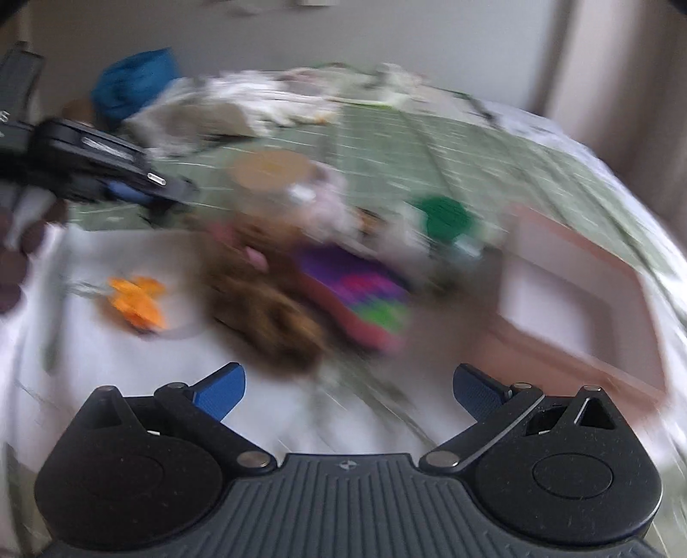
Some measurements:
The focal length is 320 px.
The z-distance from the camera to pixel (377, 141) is 21.1 in.
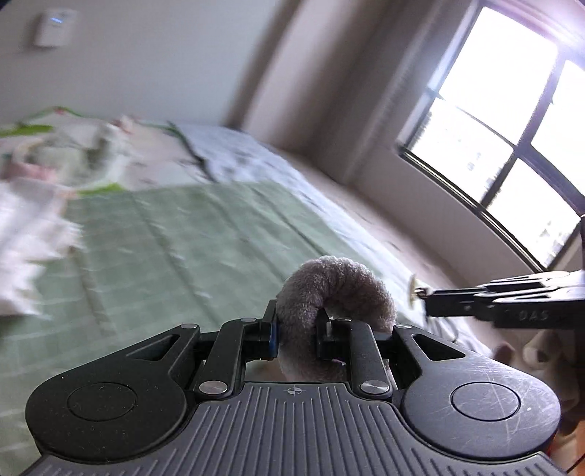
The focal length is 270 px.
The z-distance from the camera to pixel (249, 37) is 44.2 in.
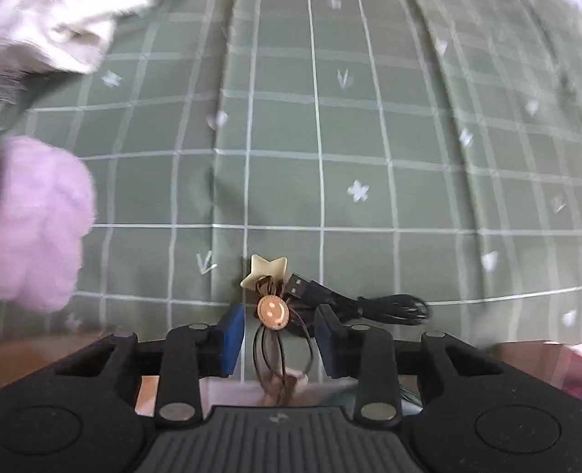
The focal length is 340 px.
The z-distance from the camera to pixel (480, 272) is 8.3 in.
